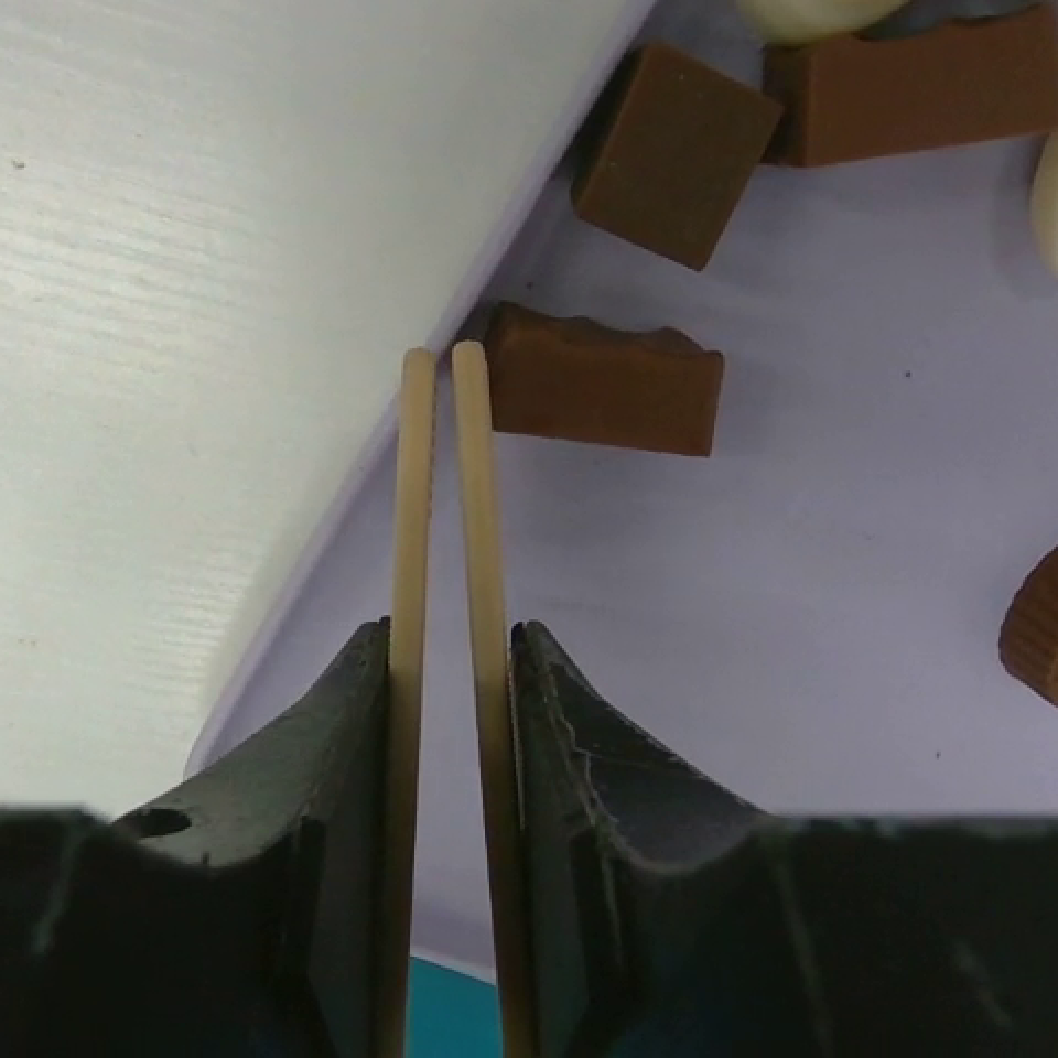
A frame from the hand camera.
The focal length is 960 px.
Input: The chocolate @ [594, 384] won't move. To reach it, does the tray @ [768, 585] go up or down in the image?
Output: Up.
Input: one word, left or right: which side of the chocolate @ [594, 384] is the tray @ [768, 585] on in the picture?
Output: Right.
Input: Is the chocolate @ [594, 384] too wide to fit between the fingers when they open to 3 centimetres?
Output: Nope.
